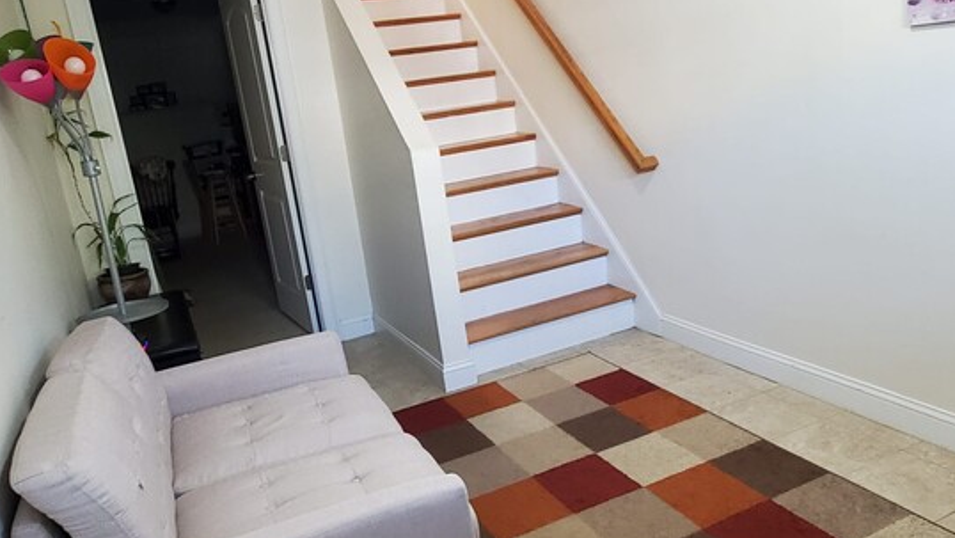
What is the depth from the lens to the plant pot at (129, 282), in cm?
324.8
